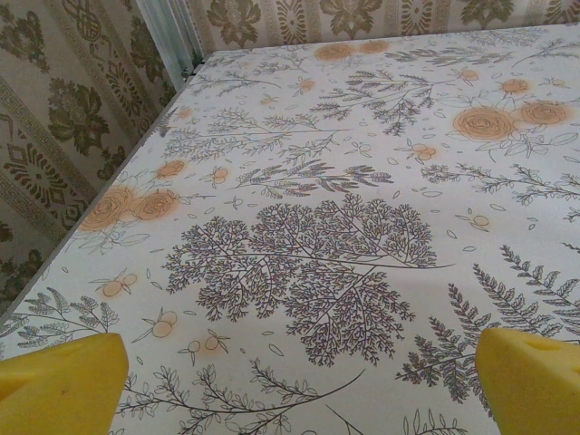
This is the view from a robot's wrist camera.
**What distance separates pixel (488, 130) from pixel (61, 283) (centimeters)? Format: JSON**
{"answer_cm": 30}

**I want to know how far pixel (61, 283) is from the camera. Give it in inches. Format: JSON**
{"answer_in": 9}

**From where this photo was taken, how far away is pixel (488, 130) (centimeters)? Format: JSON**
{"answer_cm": 24}

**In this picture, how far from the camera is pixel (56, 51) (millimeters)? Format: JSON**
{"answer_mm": 308}

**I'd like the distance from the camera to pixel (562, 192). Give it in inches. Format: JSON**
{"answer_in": 8}

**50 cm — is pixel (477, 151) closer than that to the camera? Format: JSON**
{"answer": true}

